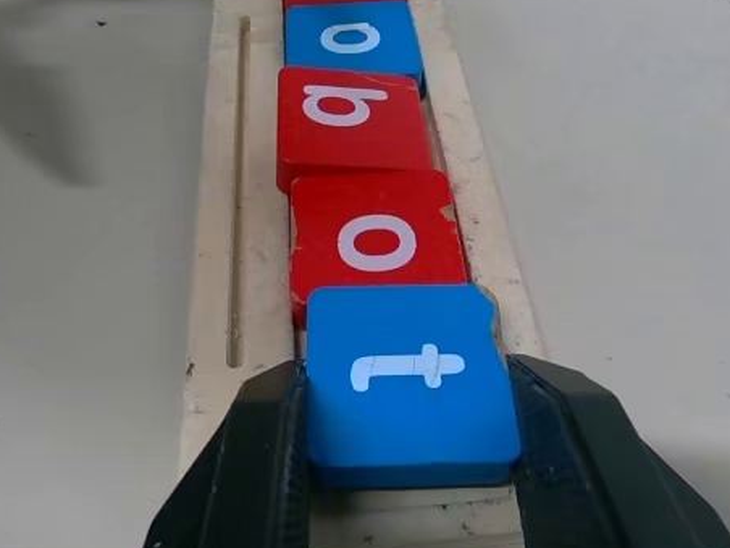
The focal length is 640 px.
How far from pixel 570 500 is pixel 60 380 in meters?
0.088

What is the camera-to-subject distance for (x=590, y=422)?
0.238 feet

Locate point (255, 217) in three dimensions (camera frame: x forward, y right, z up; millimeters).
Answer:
(128, -22, 11)

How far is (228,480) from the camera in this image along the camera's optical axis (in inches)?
2.58

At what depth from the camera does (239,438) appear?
72 mm

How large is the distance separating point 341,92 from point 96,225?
59 mm

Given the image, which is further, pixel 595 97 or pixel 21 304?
pixel 595 97

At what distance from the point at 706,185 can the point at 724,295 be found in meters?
0.029

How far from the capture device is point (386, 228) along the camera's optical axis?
118 millimetres

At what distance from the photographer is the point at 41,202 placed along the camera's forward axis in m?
0.138

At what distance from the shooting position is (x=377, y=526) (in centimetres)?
9.1

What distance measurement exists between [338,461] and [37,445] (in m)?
0.055

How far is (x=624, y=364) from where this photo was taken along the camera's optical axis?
11.2 cm

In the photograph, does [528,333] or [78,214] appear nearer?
[528,333]

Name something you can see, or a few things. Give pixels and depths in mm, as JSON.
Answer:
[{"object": "wooden tray", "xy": [218, 167], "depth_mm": 137}]

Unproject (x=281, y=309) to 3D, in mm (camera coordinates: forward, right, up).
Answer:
(115, -15, -6)

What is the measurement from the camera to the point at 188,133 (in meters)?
0.151

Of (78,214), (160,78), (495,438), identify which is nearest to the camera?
(495,438)
